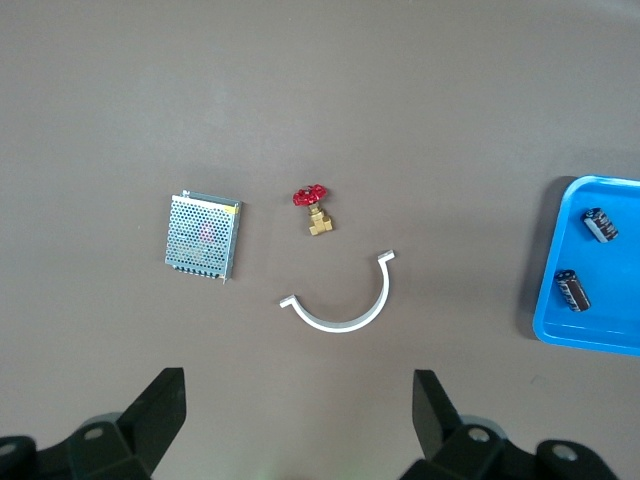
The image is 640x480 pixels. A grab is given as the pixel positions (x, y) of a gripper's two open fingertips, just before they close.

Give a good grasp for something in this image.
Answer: [[306, 181], [315, 209]]

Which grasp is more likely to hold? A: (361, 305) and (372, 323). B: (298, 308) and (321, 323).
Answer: A

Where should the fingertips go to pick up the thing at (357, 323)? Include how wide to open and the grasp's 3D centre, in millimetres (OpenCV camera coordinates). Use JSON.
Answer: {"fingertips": [[354, 308], [366, 329]], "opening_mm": 42, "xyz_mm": [62, 124, 640]}

